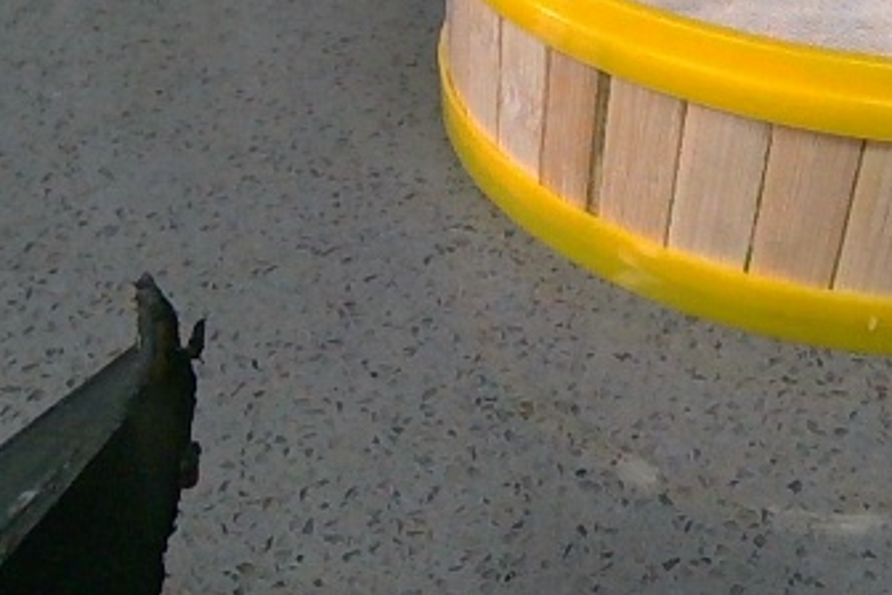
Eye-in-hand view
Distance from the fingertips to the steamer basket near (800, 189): 113mm.
